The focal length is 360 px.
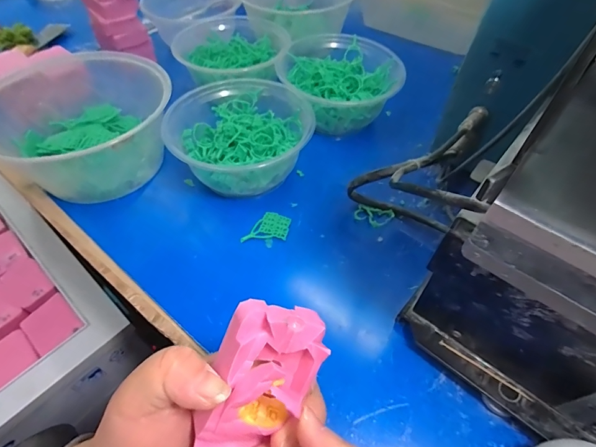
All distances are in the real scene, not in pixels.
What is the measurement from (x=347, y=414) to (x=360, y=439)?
0.015 meters

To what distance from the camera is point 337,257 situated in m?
0.307

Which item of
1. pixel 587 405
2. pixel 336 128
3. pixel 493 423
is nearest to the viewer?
pixel 587 405

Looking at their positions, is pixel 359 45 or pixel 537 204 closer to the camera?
pixel 537 204

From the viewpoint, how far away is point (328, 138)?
1.332 ft

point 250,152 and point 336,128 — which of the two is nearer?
point 250,152

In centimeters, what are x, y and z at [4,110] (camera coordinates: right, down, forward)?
(-27.9, -10.8, 34.1)

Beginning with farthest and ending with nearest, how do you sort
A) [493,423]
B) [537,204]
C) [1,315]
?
[1,315] → [493,423] → [537,204]

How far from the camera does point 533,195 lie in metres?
0.145

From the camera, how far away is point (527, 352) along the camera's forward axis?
205 mm

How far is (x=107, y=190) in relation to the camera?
332mm

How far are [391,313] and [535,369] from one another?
9.5 centimetres

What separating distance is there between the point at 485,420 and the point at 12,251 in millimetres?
596

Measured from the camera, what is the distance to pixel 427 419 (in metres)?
0.229

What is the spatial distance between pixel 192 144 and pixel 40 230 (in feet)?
1.054

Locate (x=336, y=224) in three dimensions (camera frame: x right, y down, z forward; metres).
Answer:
(0.036, 0.001, 0.329)

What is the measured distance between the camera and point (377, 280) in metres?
0.292

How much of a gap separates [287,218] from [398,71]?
0.201 meters

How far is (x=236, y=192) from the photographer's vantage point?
1.095 ft

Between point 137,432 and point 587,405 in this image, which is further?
point 587,405

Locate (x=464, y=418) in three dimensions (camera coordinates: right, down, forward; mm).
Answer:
(107, 125, 230)

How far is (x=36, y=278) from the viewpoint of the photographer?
476 mm

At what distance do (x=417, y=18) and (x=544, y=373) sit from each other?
0.551 m
